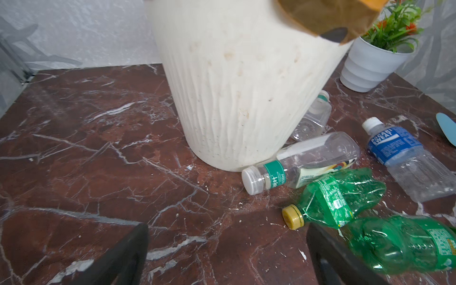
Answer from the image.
Working right-to-left across the frame, which of the white cap located at 252,177 and the green bottle located at 344,192 gets handled last, the white cap located at 252,177 or the green bottle located at 344,192?
A: the green bottle
B: the white cap
B

Pick false or true: the green bottle located at 344,192 is to the right of the white cap located at 252,177.
A: false
B: true
B

